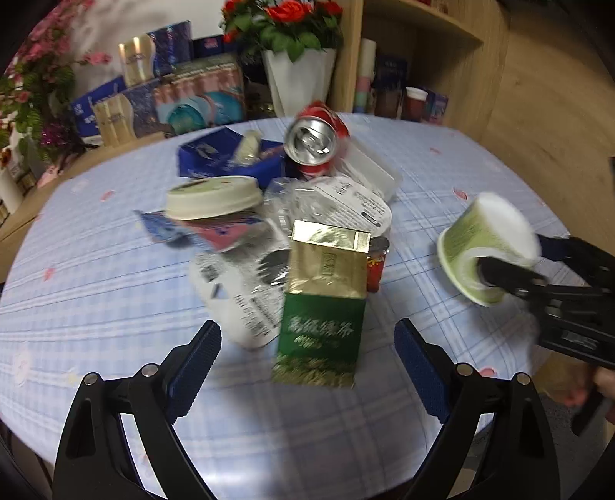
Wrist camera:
The distance from the camera to the crushed red drink can near (x=315, y=142) is 22 cm.
Looking through the camera, the blue box near (x=227, y=154) is about 28 cm away.
Of the lidded paper cup near (x=215, y=200) and the surface at (x=186, y=371), the more distant from the viewpoint is the lidded paper cup near (x=215, y=200).
The picture puts the surface at (x=332, y=101) at a depth of 52 cm.
